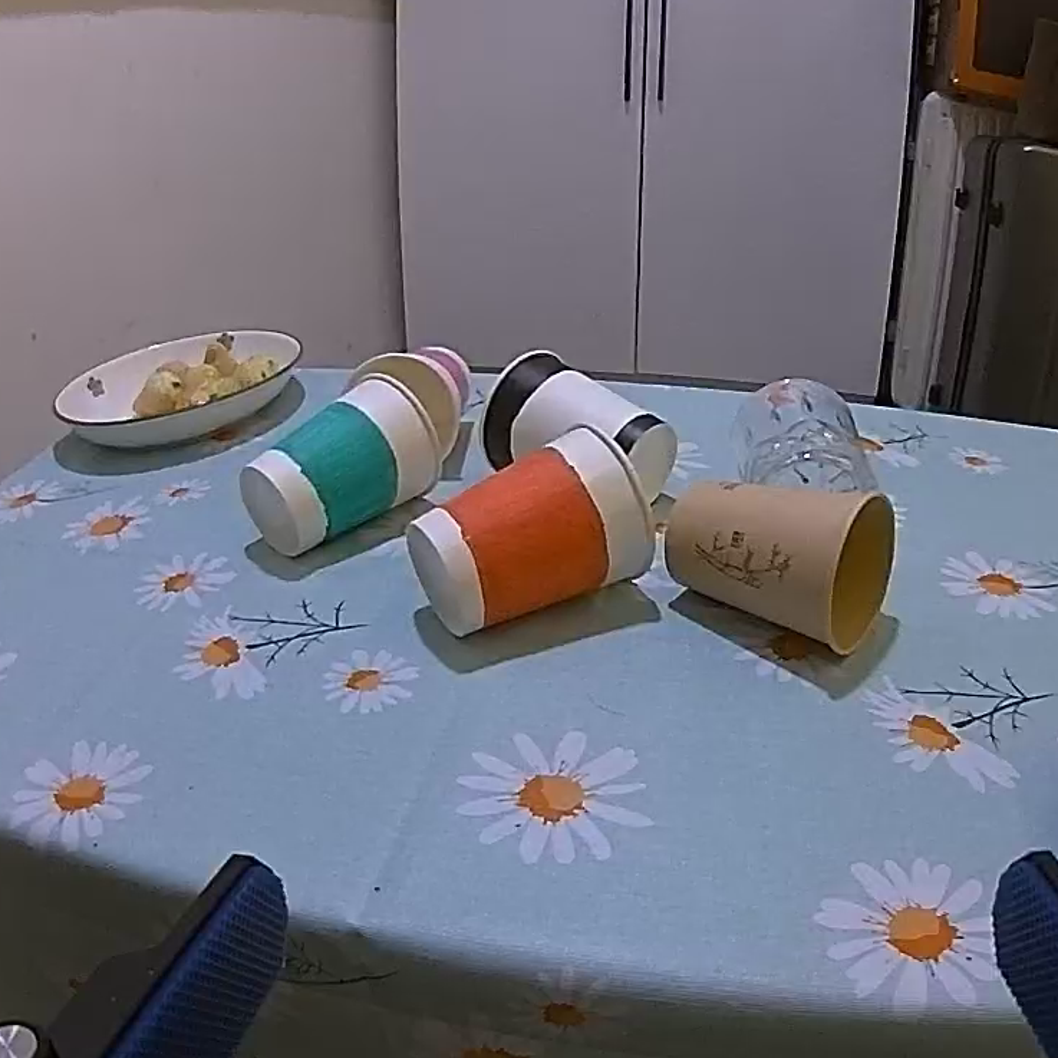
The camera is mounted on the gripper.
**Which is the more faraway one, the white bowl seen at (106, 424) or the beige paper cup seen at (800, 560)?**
the white bowl

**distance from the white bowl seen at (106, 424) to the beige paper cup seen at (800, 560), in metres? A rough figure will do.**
~0.48m

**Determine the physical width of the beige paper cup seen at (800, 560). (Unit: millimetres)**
~57mm

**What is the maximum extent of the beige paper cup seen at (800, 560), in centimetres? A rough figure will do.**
~10cm

